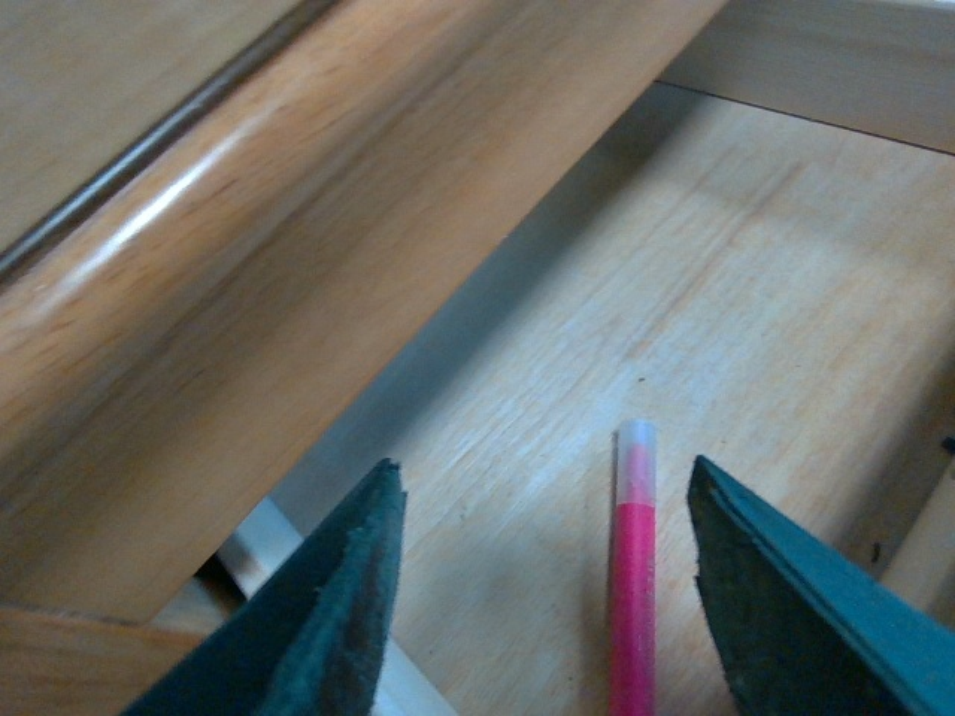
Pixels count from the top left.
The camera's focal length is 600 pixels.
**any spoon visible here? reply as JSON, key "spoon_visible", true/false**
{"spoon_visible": false}

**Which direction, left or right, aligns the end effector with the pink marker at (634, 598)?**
Right.

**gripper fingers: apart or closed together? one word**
apart

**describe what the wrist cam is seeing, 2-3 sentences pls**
The camera looks down into what appears to be an open wooden drawer with a pale wood bottom and a rounded, glossy front edge. A slim pink stick with a pale, translucent end lies inside, between the gripper's two dark fingertips. The rest of the visible drawer bottom looks mostly empty.

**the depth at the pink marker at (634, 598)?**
0.227 meters.

